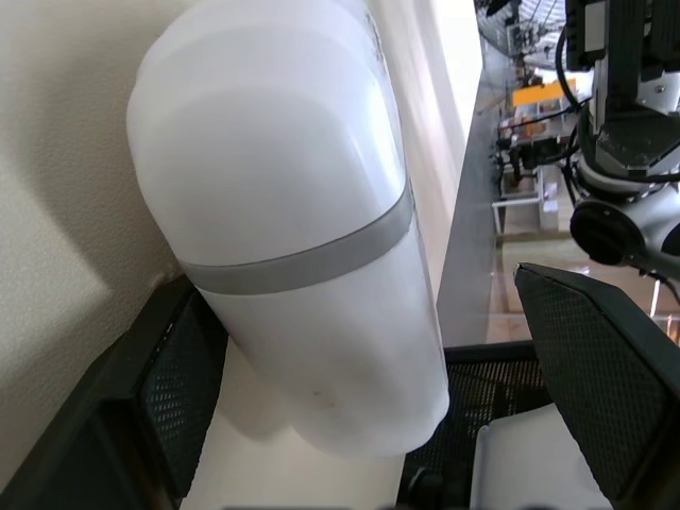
the case near (287, 214) depth ... 2.4 in.
line length the case near (287, 214) to the spot at pixel (577, 293) ... 2.1 in.
the spot at pixel (577, 293) distance to camera ... 2.9 in.
the spot at pixel (62, 250) depth estimate ... 2.8 in.
